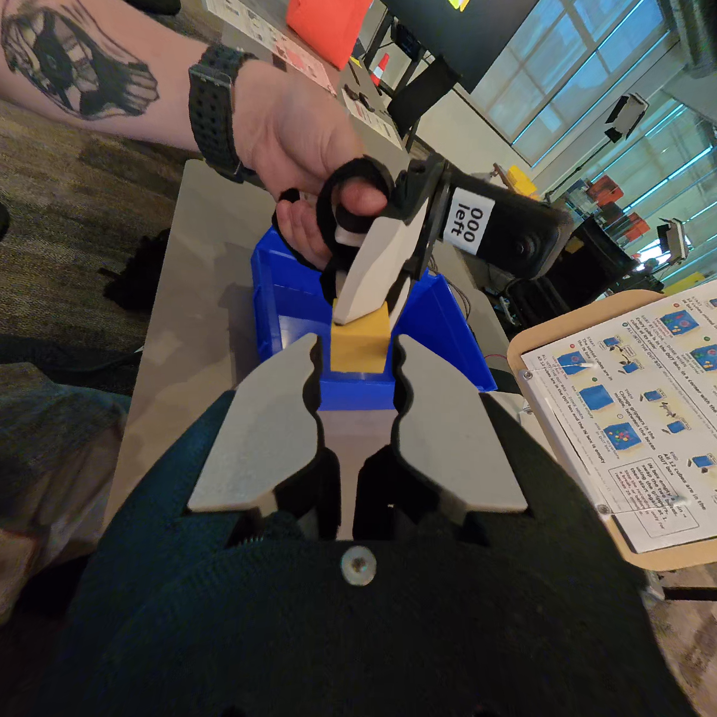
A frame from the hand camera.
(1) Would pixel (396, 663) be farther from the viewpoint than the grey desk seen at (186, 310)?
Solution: no
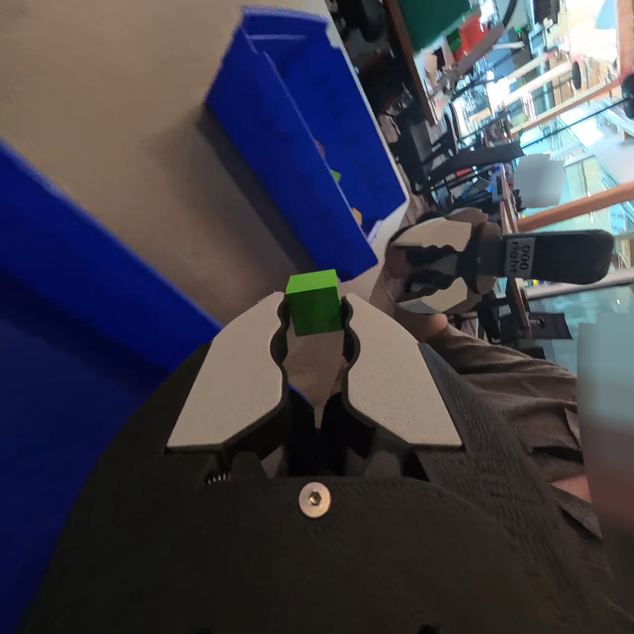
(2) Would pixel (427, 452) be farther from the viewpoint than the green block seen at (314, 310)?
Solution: no
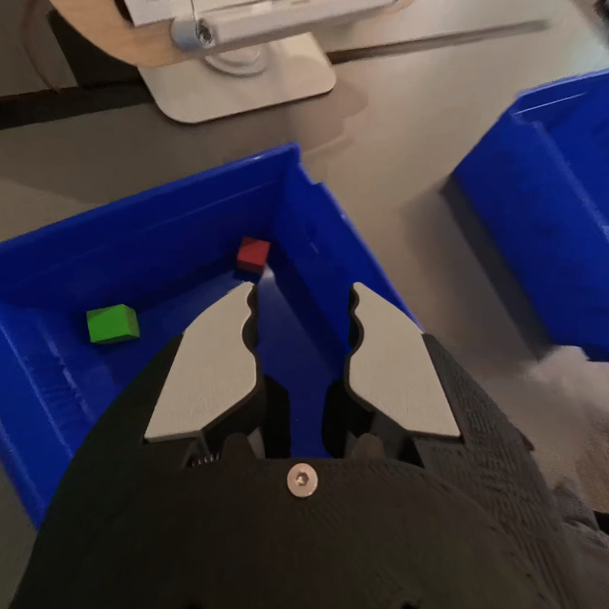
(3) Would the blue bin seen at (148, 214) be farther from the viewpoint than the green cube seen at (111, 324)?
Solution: no
